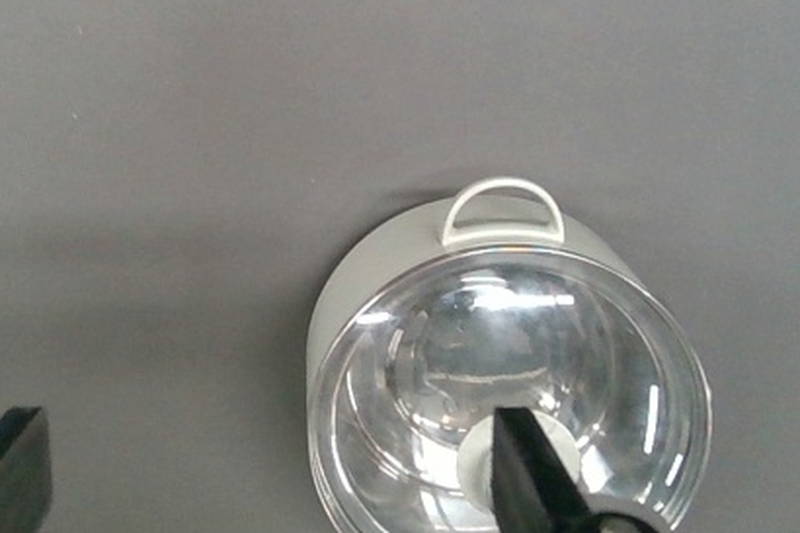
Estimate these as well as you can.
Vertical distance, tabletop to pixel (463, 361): 21 mm
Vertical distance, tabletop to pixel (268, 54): 0 mm
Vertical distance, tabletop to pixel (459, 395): 22 mm
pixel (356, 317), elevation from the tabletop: 128 mm
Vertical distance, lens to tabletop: 549 mm
